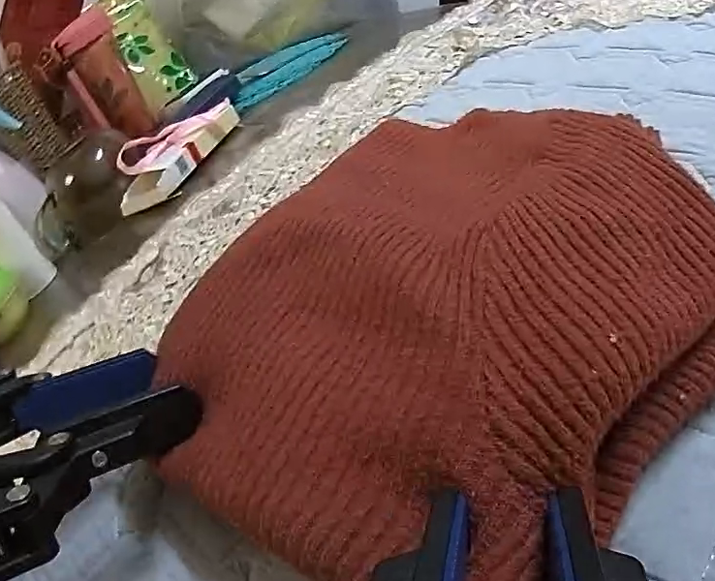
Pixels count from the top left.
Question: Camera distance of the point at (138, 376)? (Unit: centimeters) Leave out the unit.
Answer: 21.5

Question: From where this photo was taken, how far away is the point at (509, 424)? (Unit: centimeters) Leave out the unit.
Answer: 11.8

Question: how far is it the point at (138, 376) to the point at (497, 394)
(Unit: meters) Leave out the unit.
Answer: 0.147

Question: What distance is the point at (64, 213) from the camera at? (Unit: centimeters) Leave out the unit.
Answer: 51.2

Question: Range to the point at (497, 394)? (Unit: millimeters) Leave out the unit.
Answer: 123

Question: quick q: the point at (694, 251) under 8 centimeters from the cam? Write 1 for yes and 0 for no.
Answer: 0

